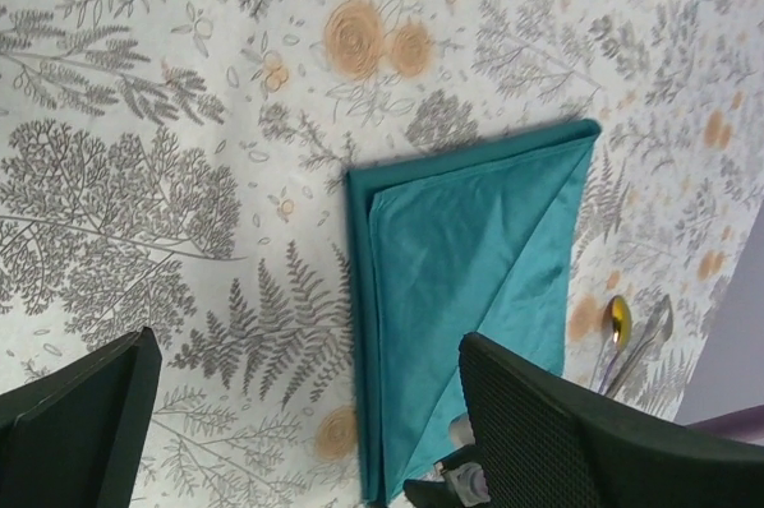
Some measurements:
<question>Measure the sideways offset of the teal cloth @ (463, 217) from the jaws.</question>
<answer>right 10.1 centimetres</answer>
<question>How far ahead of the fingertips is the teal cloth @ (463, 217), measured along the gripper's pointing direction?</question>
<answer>around 17.7 centimetres</answer>
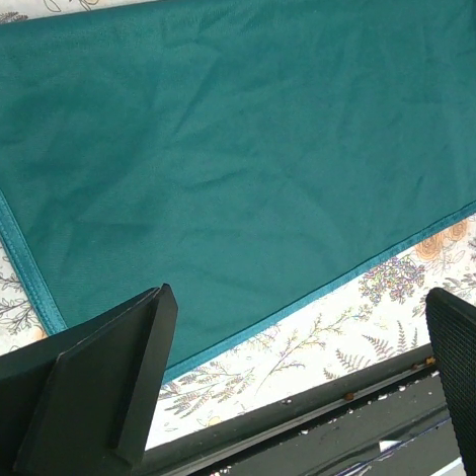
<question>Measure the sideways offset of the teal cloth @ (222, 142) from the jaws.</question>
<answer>left 5.4 centimetres</answer>
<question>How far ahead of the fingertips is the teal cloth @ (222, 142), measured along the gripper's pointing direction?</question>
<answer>around 16.2 centimetres</answer>
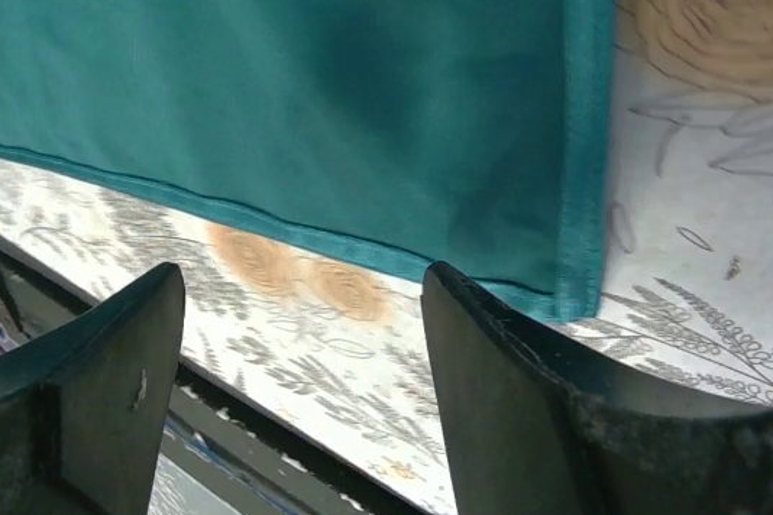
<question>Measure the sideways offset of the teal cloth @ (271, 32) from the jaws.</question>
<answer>left 0.8 centimetres</answer>
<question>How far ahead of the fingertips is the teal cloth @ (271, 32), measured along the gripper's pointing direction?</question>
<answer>around 5.3 centimetres</answer>
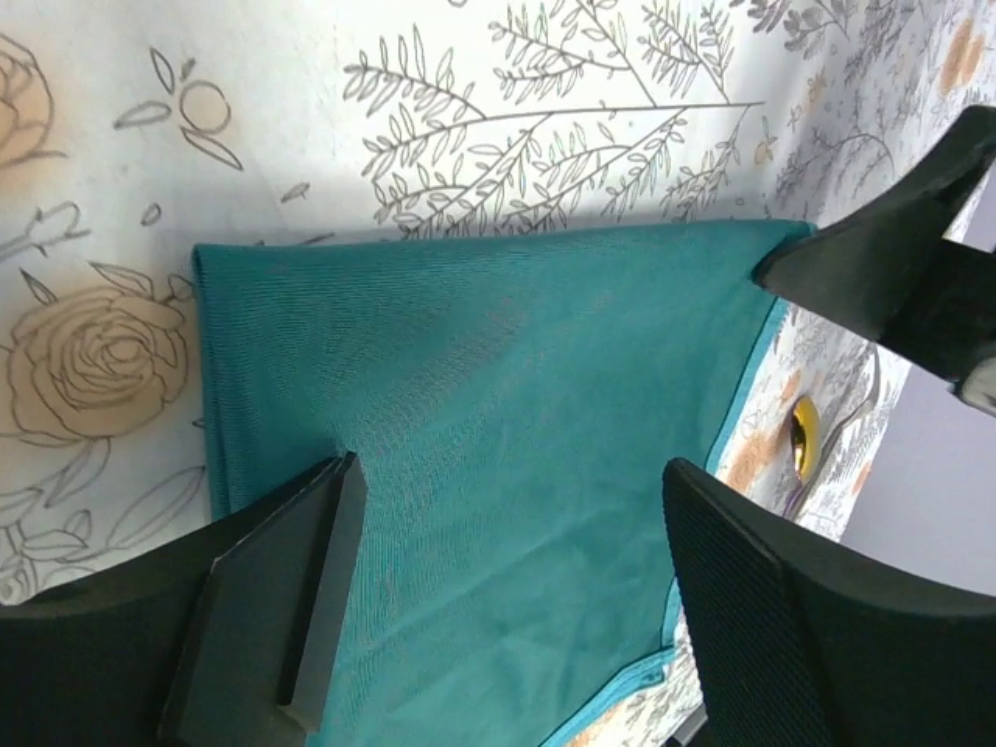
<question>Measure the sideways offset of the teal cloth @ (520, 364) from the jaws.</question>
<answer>right 0.3 centimetres</answer>
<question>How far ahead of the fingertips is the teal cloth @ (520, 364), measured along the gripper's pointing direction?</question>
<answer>around 3.9 centimetres</answer>
